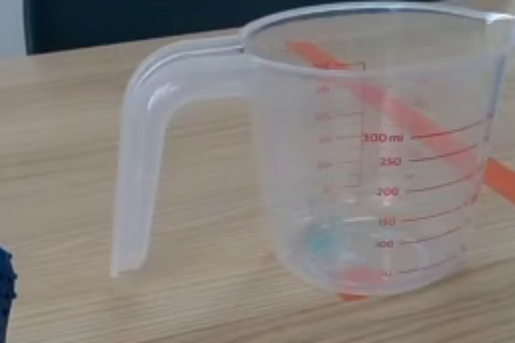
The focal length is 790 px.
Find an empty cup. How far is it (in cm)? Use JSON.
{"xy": [368, 148], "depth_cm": 24.2}
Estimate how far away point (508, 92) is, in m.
0.47
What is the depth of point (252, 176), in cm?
37.7
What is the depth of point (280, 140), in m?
0.25
